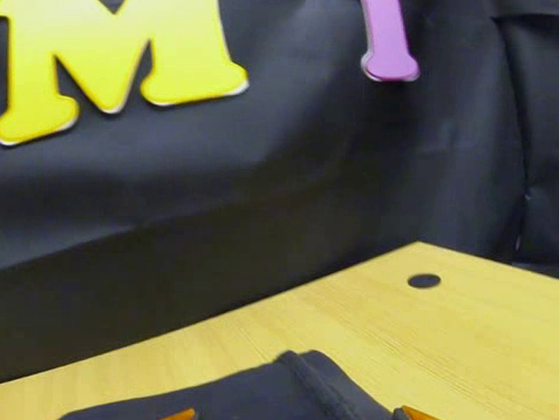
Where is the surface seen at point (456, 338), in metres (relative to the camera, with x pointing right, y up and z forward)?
(0.195, -0.154, 0.355)

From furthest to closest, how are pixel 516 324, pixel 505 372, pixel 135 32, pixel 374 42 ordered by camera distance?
pixel 374 42 → pixel 135 32 → pixel 516 324 → pixel 505 372

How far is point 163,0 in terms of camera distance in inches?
18.35

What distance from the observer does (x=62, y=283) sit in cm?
43.7

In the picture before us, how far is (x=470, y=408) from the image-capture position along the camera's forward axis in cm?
24.3

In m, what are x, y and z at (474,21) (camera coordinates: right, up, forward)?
(0.449, 0.546, 0.719)

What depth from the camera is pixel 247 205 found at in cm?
54.5

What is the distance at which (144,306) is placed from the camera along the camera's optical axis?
0.496 m

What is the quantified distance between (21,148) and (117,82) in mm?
160

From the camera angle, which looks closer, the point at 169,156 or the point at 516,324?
the point at 516,324

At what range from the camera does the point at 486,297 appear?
1.402 feet

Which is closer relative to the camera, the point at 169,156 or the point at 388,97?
the point at 169,156

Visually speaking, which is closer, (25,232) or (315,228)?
(25,232)

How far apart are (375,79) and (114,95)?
1.386ft

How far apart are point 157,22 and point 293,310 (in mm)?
516

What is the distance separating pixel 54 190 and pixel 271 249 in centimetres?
33.3

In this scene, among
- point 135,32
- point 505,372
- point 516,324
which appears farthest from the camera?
point 135,32

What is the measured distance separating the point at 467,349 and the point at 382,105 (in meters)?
0.484

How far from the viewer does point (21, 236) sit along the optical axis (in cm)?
41.0

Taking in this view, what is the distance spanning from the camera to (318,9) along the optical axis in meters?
0.559

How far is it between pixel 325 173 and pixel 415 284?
241 mm

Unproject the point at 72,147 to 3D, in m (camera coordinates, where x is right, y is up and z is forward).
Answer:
(-0.270, 0.104, 0.436)

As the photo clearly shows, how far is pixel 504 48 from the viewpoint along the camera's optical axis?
29.66 inches
